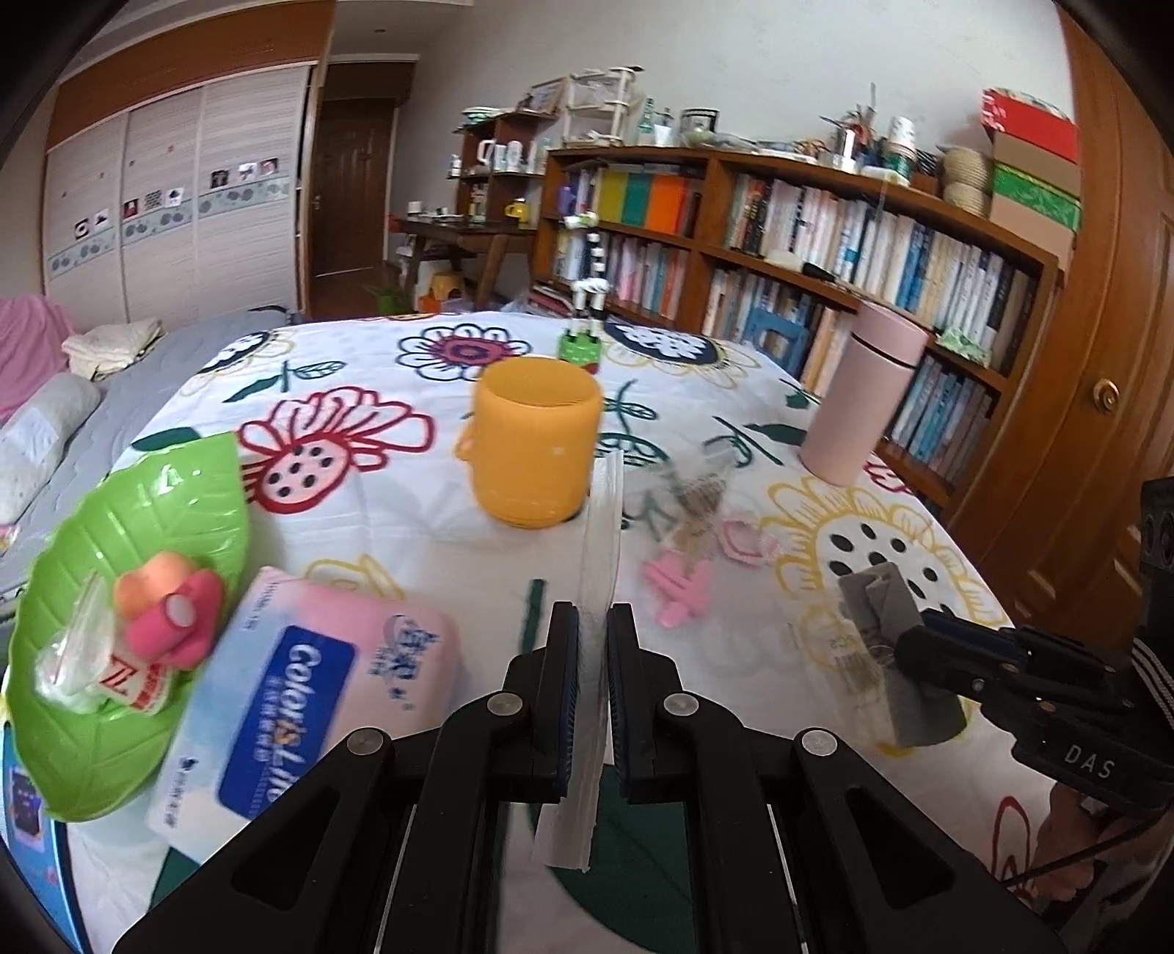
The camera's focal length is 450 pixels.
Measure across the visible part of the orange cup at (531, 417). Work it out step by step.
True size ≈ 9.7 cm
Edge pixels: (512, 525), (542, 356)
Size in pixels = √((542 − 512)² + (525 − 356)²) = 172 px
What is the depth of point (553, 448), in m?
0.222
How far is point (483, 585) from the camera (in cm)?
22.4
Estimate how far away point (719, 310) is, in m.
1.080
